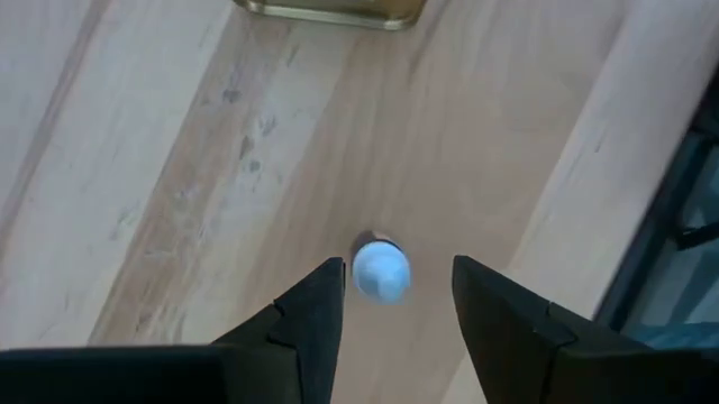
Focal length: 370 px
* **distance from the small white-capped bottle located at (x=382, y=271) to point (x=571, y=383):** 66 mm
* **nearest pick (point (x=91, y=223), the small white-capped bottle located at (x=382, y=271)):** The small white-capped bottle located at (x=382, y=271)
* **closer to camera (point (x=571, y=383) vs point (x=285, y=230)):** Point (x=571, y=383)
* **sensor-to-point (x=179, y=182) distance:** 138 mm
